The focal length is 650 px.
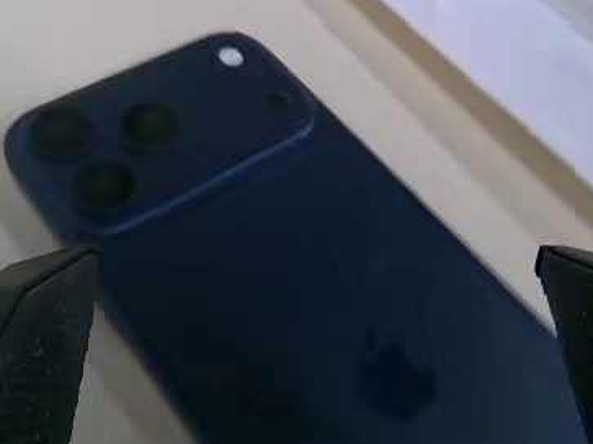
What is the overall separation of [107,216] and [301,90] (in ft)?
0.210

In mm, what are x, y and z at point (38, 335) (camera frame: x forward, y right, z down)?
(76, -31, 14)

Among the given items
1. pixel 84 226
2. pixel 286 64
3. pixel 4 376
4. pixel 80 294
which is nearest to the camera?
pixel 4 376

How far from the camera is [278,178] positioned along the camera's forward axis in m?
0.156

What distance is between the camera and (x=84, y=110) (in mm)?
149

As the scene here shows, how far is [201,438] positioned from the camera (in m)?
0.114

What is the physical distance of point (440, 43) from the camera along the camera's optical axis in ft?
0.667

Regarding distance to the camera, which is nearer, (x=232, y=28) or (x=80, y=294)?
(x=80, y=294)

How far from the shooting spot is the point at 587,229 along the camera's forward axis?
180 mm

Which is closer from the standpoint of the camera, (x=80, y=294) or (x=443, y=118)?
(x=80, y=294)

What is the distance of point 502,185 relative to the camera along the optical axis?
181 mm

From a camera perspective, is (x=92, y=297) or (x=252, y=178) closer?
(x=92, y=297)

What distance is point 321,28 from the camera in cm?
19.8

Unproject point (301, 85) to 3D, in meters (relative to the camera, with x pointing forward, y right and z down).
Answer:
(0.172, 0.001, -0.036)

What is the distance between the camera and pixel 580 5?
0.232 metres

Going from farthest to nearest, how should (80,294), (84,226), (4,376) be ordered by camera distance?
(84,226) → (80,294) → (4,376)

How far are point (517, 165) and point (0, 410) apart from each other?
0.158m

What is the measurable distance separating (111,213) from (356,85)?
3.39 inches

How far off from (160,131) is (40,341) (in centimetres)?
8.4

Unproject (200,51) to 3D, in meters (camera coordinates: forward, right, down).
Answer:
(0.169, -0.026, -0.045)

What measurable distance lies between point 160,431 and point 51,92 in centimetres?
9.1

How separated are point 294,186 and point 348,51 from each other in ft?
0.200

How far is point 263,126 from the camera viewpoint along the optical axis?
0.161m
